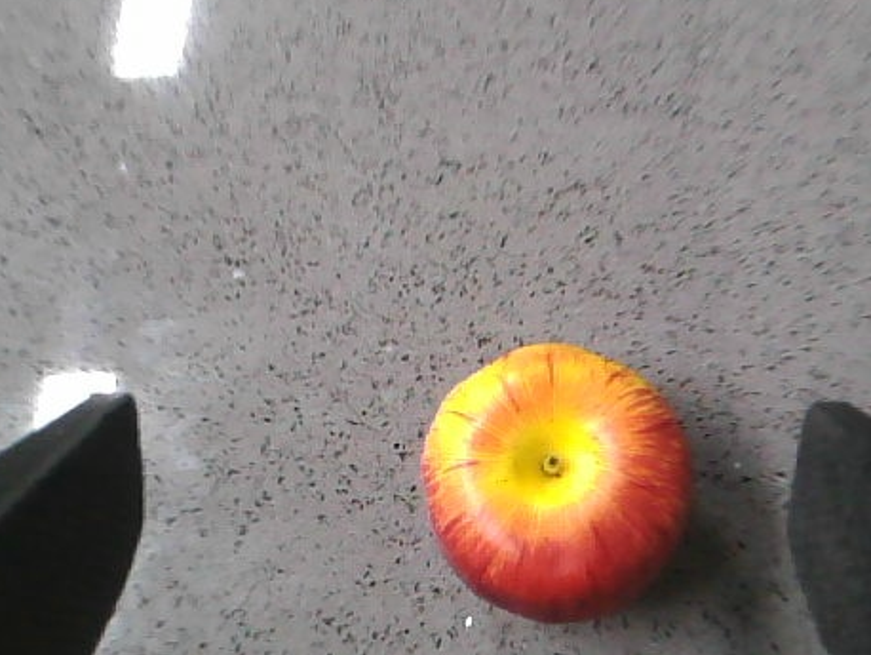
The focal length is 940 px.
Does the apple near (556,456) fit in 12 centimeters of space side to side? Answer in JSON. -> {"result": true}
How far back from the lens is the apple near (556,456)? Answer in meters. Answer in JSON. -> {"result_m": 0.240}
